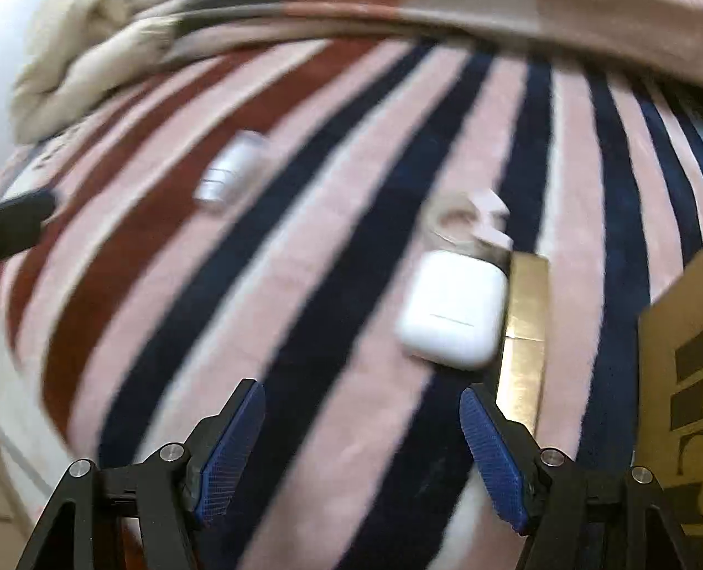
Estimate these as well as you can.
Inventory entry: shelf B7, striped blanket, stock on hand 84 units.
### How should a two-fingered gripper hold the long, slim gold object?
Gently, across its narrow width

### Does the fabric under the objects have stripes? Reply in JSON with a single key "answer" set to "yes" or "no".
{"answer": "yes"}

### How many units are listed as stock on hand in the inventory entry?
The entry lists 84 units in stock.

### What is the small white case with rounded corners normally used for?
Storing and charging wireless earbuds

### distance camera the earbud case seen at [452, 310]
No need to be exact. Write numbers in words.
one hundred thirty-seven millimetres

### From where the camera is, is the spot at [147, 316] the more distant one compared to the spot at [161, 397]?
yes

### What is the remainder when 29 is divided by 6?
The remainder is 5

